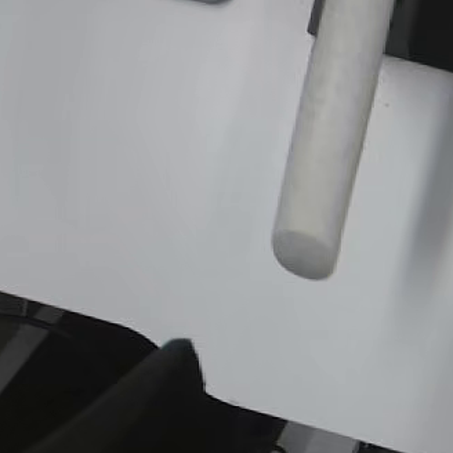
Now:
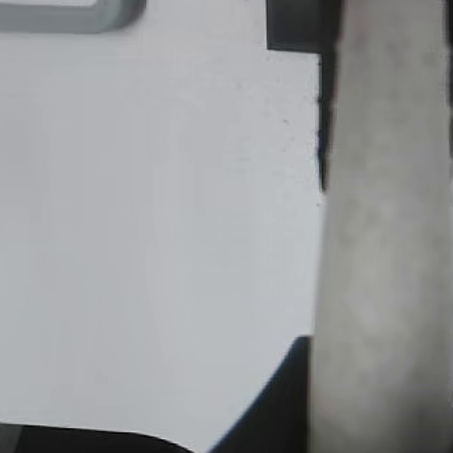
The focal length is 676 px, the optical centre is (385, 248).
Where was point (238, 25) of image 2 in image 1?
[291, 15]
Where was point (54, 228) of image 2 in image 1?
[123, 133]
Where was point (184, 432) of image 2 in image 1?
[161, 332]
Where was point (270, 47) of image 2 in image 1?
[308, 31]
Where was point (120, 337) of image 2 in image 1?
[140, 233]
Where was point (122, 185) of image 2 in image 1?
[182, 110]
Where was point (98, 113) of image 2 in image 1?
[183, 56]
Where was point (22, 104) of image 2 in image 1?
[135, 40]
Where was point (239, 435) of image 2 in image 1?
on the gripper
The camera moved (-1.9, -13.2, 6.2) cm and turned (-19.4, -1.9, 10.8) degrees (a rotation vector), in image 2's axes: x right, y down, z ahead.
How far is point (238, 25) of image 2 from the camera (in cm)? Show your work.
Match in image 1: (291, 15)
Lens distortion: small
Without the rotation = (291, 15) rotated by (19.4, 1.9, -10.8) degrees = (223, -258)
Parallax in y = -258 - 25 = -283 px
Pixels from centre = -258 - 248 = -506 px
Depth = (focal length * move down - pixels from centre * move ahead) / parallax = (676 * (-13.2) - (-506) * 6.2) / (-283) = (-8923.2 - (-3137.2)) / (-283) = -5786 / (-283) = 20.4 cm
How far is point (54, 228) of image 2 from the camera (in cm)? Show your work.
Match in image 1: (123, 133)
Lens distortion: small
Without the rotation = (123, 133) rotated by (19.4, 1.9, -10.8) degrees = (80, -65)
Parallax in y = -65 - 228 = -293 px
Pixels from centre = -65 - 248 = -313 px
Depth = (focal length * move down - pixels from centre * move ahead) / parallax = (676 * (-13.2) - (-313) * 6.2) / (-293) = (-8923.2 - (-1940.6)) / (-293) = -6982.6 / (-293) = 23.8 cm
